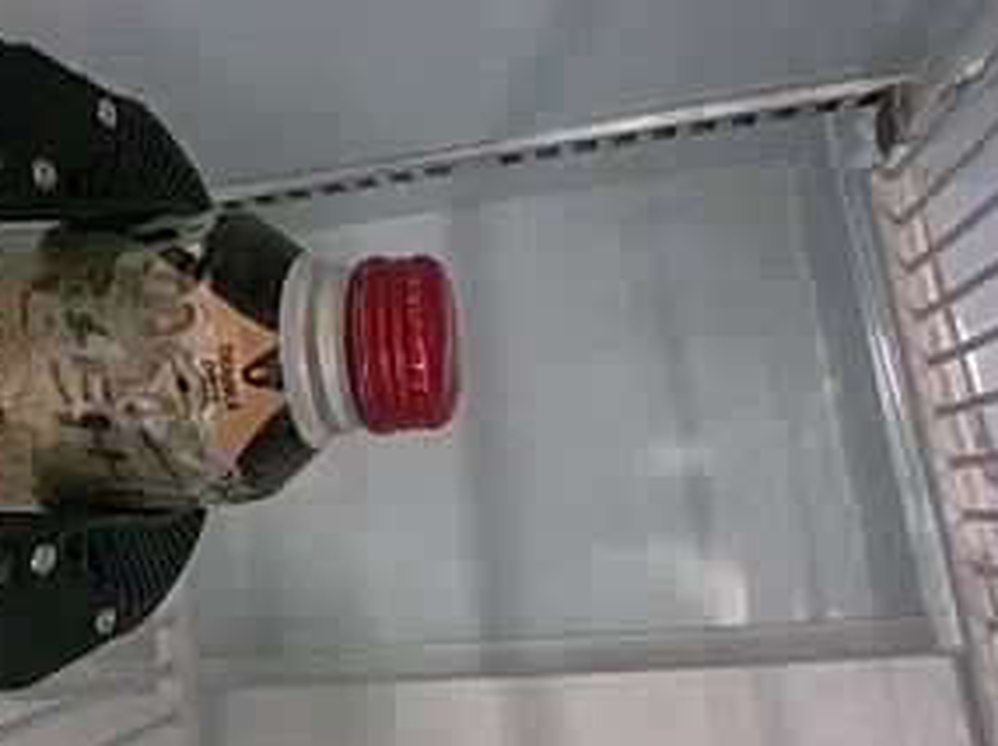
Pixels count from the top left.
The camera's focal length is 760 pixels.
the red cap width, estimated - 20 millimeters
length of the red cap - 32 millimeters
